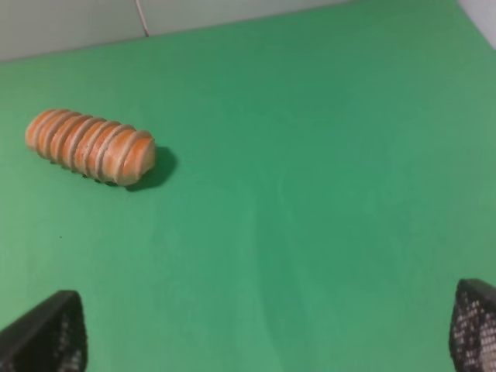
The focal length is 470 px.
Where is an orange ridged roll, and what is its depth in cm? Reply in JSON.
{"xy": [101, 149], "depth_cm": 44.3}
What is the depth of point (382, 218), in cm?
40.8
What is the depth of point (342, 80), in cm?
53.4
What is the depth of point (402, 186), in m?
0.429
